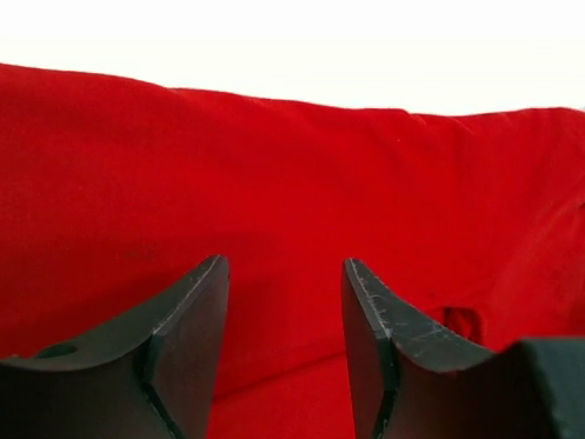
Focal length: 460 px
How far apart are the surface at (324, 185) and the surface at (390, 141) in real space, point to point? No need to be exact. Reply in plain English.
Around 5cm, point to point.

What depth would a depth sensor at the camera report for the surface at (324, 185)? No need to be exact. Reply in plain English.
22cm.

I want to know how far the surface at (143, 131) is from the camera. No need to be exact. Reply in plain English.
The camera is 17cm from the surface at (143, 131).

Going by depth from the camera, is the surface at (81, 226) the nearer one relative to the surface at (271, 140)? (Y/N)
Y

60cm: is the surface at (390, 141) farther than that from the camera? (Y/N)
N

